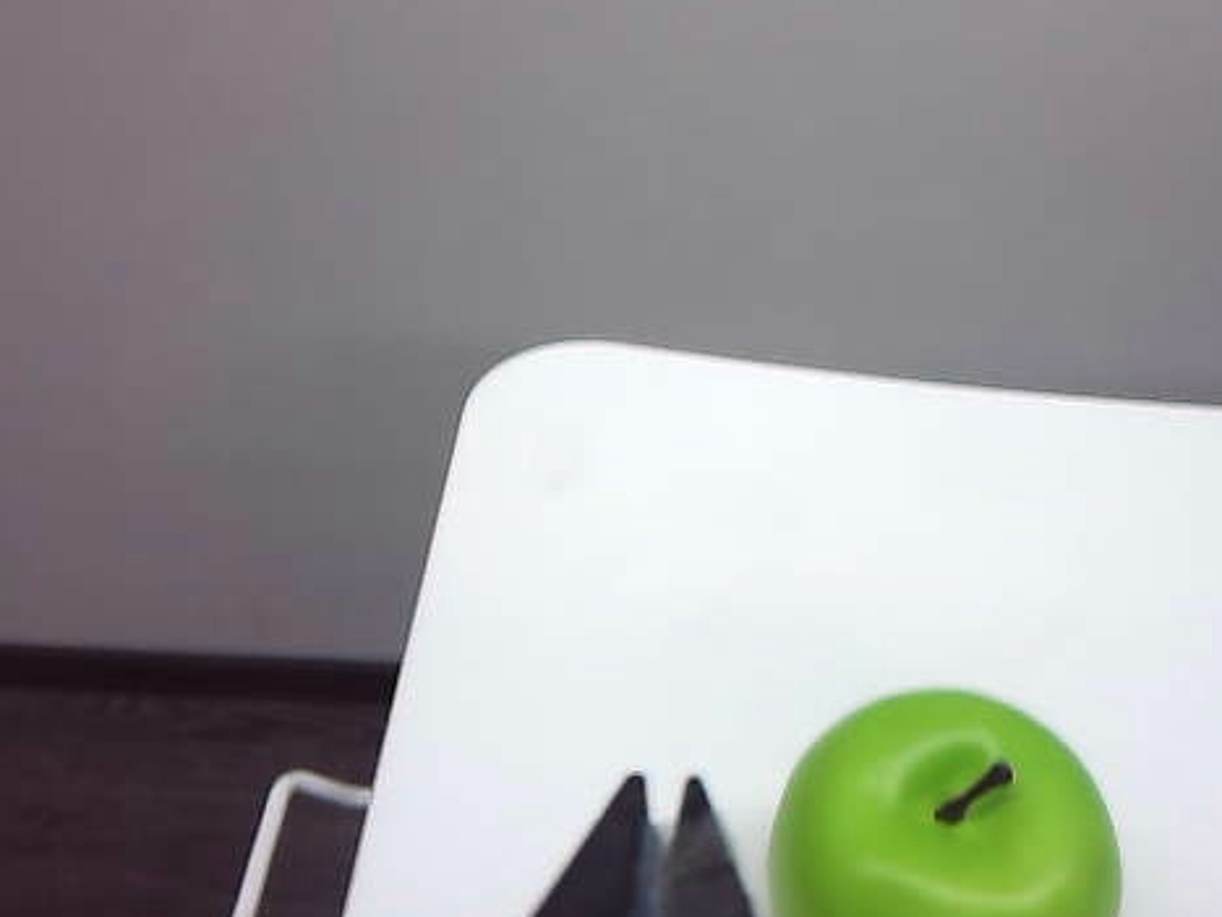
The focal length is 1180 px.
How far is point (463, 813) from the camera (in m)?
0.320
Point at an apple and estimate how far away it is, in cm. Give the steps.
Pixel: (941, 839)
Opposite edges: (774, 830), (1113, 830)
Apparent size = 1113 - 774 = 339 px
True size ≈ 7.6 cm
Distance = focal length · true size / apparent size = 1180 · 7.6 / 339 = 26.5 cm
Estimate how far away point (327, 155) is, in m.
0.807
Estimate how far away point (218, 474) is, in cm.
97.6
